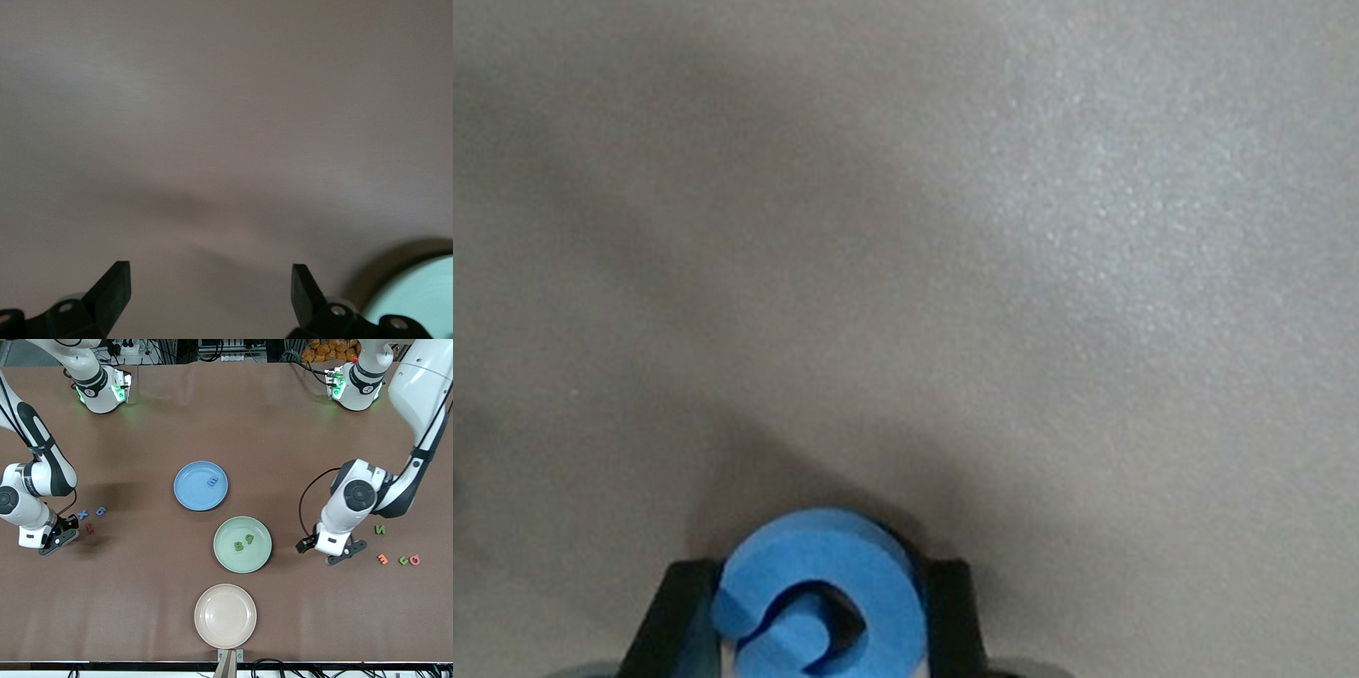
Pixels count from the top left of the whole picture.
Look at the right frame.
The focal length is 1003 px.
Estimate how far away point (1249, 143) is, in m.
0.146
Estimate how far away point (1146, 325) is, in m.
0.149
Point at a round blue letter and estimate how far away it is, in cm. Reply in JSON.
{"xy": [818, 613], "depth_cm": 14.4}
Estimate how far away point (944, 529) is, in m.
0.154
